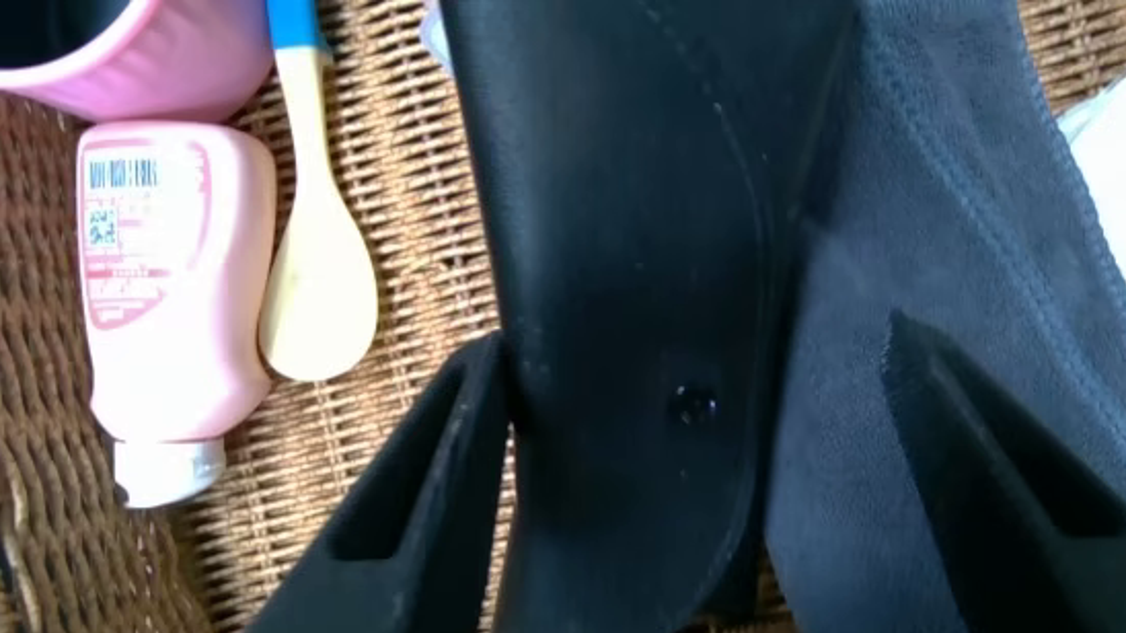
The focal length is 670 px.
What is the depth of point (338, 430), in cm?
21.6
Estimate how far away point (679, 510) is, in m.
0.120
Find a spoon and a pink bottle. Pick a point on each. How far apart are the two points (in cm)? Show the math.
Spoon: at (317, 268), depth ~ 20.8 cm
Pink bottle: at (175, 268), depth ~ 18.9 cm
Offset in the image plane ~ 3.2 cm
Depth offset = 20.8 - 18.9 = 1.9 cm
Straight-line distance = sqrt(offset in the image plane**2 + depth offset**2) = sqrt(3.2**2 + 1.9**2) = 3.7 cm
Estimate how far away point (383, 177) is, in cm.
21.3
